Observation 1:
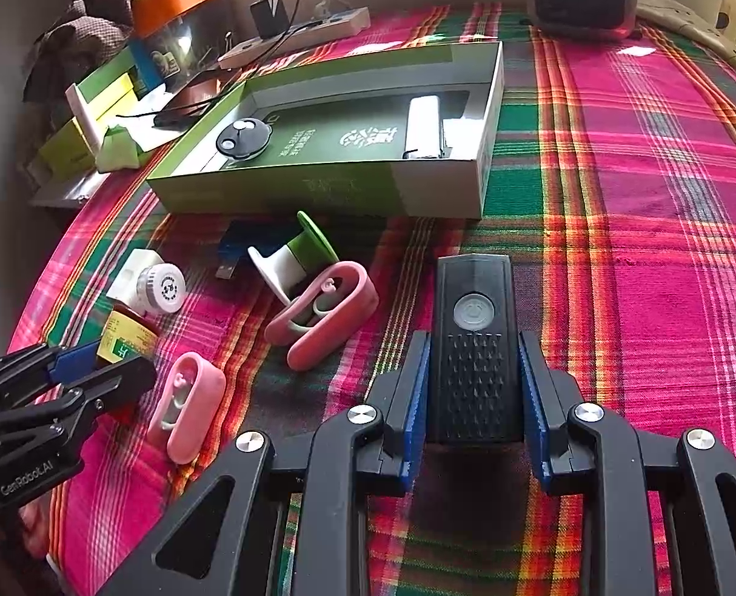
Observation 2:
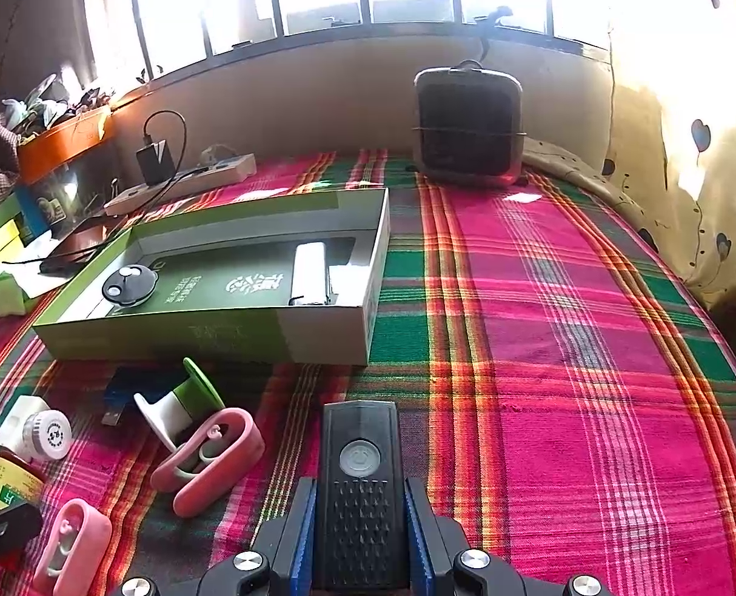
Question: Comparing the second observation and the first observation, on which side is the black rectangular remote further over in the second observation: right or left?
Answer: left

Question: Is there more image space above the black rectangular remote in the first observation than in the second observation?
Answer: no

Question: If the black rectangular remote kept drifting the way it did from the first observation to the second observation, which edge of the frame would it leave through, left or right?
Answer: left

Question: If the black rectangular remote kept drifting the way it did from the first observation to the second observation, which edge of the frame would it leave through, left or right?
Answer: left

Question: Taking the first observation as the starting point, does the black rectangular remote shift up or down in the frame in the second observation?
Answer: down

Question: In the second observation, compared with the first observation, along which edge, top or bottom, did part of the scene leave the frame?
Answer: bottom

